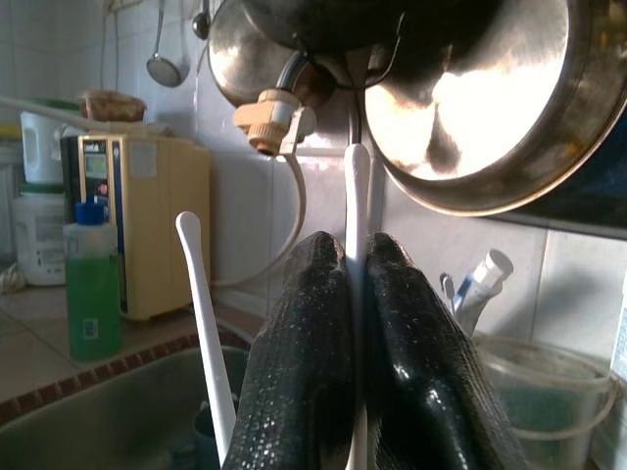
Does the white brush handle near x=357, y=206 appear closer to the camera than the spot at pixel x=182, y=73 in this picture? yes
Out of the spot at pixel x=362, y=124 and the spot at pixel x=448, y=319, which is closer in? the spot at pixel x=448, y=319
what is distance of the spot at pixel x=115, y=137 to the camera about 55.1 cm
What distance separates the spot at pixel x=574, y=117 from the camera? about 32.3 cm
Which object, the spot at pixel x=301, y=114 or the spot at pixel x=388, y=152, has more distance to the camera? the spot at pixel x=388, y=152
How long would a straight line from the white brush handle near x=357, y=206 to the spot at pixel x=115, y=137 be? about 56.4 cm
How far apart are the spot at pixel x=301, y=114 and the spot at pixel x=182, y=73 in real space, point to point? about 49.0 cm
